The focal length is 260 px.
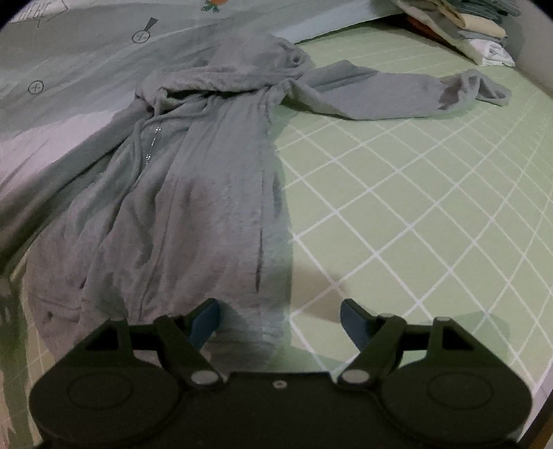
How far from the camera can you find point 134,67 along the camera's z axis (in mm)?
328

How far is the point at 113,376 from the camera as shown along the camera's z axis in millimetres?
47

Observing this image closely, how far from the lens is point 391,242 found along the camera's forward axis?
0.178 meters

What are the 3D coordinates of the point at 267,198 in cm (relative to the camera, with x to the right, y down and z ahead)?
(-1.2, -3.2, 19.9)

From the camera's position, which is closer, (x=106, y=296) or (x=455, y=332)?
(x=455, y=332)

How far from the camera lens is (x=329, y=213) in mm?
198

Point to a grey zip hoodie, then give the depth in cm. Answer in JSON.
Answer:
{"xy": [194, 193], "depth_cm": 21.0}

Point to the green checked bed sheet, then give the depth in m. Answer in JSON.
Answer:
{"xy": [414, 225], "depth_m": 0.182}

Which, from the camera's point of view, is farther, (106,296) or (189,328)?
(106,296)

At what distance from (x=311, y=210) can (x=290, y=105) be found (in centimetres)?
16.2

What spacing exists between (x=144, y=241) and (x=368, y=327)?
187mm

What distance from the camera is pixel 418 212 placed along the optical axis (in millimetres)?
187

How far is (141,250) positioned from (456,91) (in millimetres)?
431

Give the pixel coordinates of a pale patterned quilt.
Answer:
[86,51]

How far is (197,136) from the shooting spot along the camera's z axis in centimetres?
25.3

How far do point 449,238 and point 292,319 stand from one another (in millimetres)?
135

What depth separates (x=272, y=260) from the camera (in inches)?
6.85

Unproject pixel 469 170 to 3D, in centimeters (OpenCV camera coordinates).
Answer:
(18.8, -6.9, 20.2)

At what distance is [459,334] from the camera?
6.9cm

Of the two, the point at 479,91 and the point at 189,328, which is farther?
the point at 479,91
